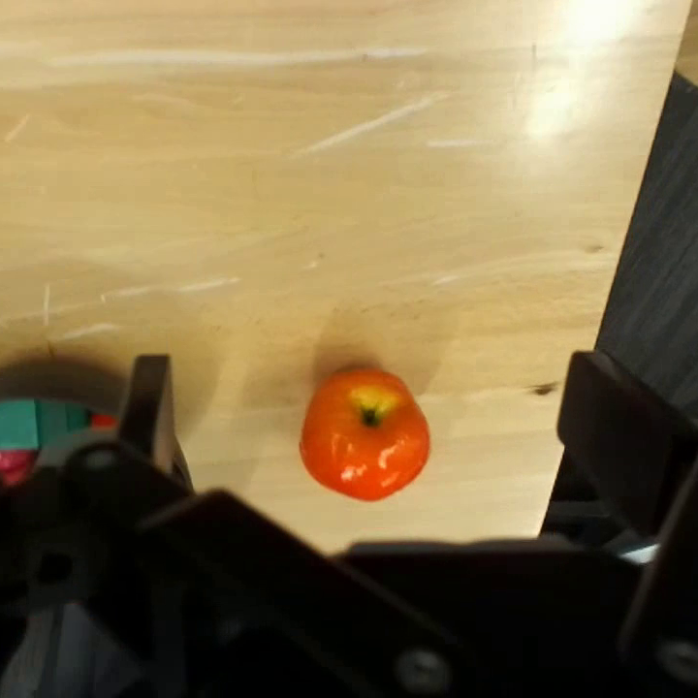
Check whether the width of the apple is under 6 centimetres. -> Nope.
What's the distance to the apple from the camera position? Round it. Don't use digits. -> Forty-one centimetres.
